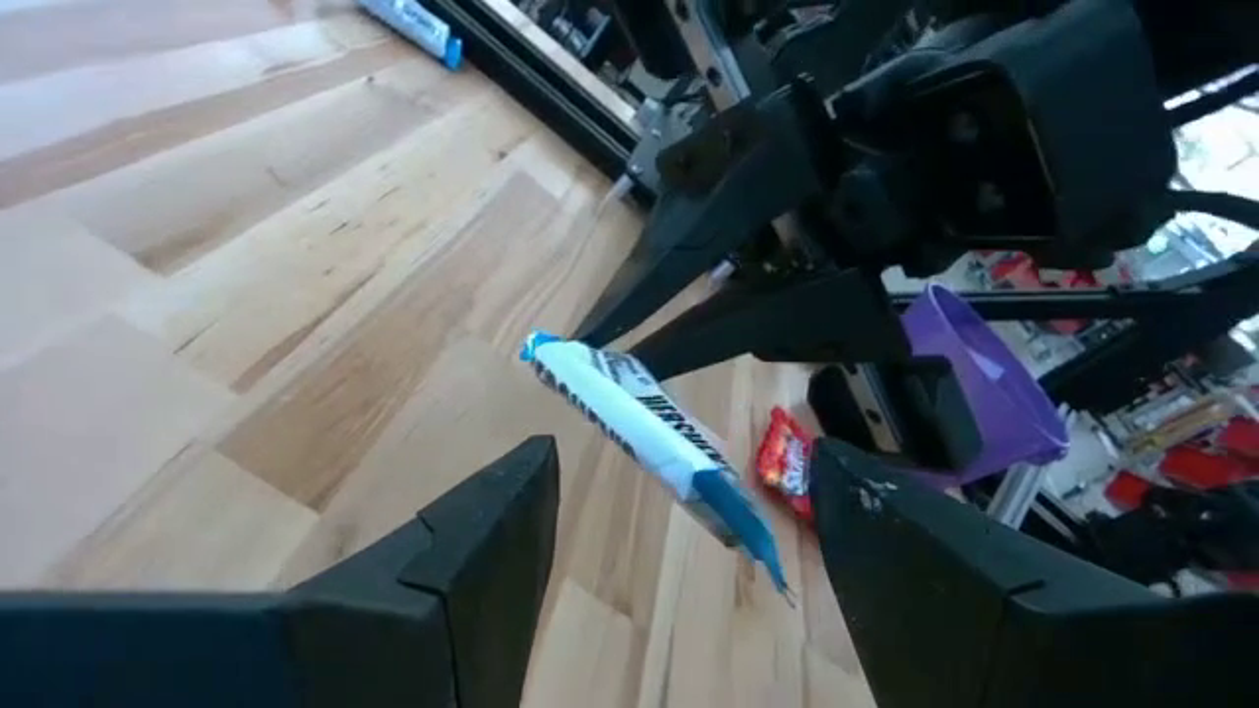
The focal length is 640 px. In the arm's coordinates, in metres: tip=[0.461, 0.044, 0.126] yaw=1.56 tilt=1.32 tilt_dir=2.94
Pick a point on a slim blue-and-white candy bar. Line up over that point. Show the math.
Slim blue-and-white candy bar: at (604, 382)
Going straight down, the gripper lands at: (692, 470)
Gap right in the image ≈ -0.018 m
Gap up in the image ≈ 0.013 m
Image right, in the arm's axes = (cos(yaw), sin(yaw)) = (cos(1.56), sin(1.56)) = (0.011, 1.000)
Image up, in the arm's axes = (-sin(yaw), cos(yaw)) = (-1.000, 0.011)
Move = gap right × image right + gap up × image up = -0.018 × (0.011, 1.000) + 0.013 × (-1.000, 0.011) = (-0.013, -0.018) m
New position = tip + move = (0.461, 0.044) + (-0.013, -0.018) = (0.448, 0.026) m
Distance to move = √((-0.013)² + (-0.018)²) = 0.022 m
Already lined up (within 0.02 m)? 0.022 ≥ 0.02, so no
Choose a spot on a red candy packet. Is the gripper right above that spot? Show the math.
Red candy packet: at (783, 449)
Going straight down, the gripper lands at: (692, 470)
Gap right in the image ≈ 0.194 m
Gap up in the image ≈ 0.209 m
Image right, in the arm's axes = (cos(yaw), sin(yaw)) = (cos(1.56), sin(1.56)) = (0.011, 1.000)
Image up, in the arm's axes = (-sin(yaw), cos(yaw)) = (-1.000, 0.011)
Move = gap right × image right + gap up × image up = 0.194 × (0.011, 1.000) + 0.209 × (-1.000, 0.011) = (-0.207, 0.196) m
New position = tip + move = (0.461, 0.044) + (-0.207, 0.196) = (0.254, 0.240) m
Distance to move = √((-0.207)² + 0.196²) = 0.285 m
Lined up (within 0.02 m)? 0.285 ≥ 0.02, so no
